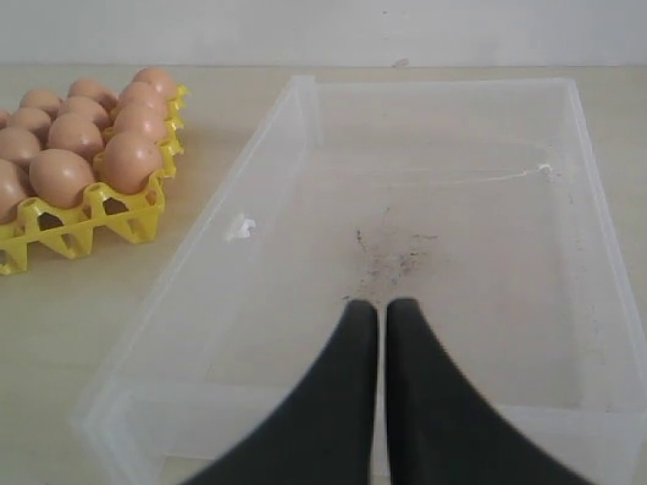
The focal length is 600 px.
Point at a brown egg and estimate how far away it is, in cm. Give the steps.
Pixel: (130, 160)
Edge pixels: (108, 183), (149, 140)
Size in the image = sqrt((149 - 108)^2 + (183 - 140)^2) = 59 px
Real size: about 4.6 cm
Distance = focal length * real size / size in the image = 600 * 4.6 / 59 = 46.8 cm
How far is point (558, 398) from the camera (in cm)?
31.1
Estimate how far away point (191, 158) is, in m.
0.577
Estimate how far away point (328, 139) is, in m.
0.561
